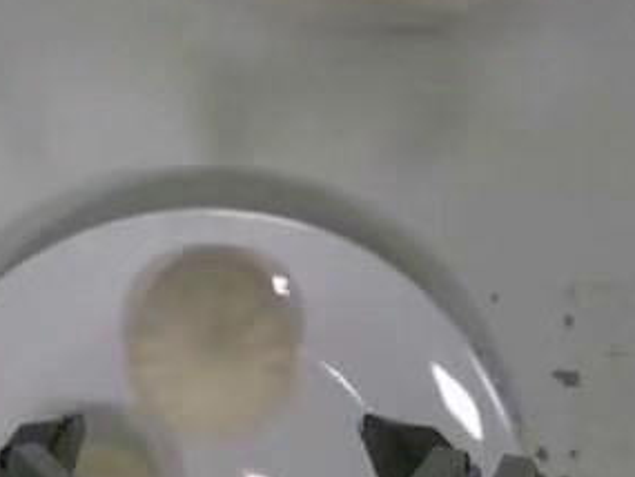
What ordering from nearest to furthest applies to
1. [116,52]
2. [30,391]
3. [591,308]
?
[30,391], [116,52], [591,308]

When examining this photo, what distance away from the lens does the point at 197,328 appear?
35.2cm

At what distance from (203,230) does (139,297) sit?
0.145 ft

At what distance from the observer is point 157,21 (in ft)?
1.217

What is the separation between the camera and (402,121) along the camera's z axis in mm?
400

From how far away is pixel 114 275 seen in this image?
1.101 ft

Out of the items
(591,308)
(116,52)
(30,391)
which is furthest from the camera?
(591,308)

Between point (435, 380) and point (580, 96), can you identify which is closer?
point (435, 380)

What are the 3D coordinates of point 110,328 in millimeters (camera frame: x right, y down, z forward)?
(-98, 43, 339)

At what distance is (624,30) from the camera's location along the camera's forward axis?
17.31 inches

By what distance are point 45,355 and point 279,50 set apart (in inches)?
7.62

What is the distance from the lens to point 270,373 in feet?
1.186

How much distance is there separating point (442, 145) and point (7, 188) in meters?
0.224

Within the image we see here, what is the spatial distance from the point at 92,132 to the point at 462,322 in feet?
0.695

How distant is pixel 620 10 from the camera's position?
44.1 centimetres

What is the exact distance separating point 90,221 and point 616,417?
0.957 feet

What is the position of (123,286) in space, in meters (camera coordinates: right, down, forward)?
(-0.092, 0.022, 0.339)

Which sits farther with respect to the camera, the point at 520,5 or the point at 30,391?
the point at 520,5

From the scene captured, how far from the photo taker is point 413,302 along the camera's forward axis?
36.9 cm

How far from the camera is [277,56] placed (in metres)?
0.385

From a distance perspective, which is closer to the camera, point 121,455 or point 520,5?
point 121,455

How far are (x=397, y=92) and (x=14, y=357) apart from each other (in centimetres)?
23.5

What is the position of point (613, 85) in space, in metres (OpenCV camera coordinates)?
(0.157, -0.082, 0.434)
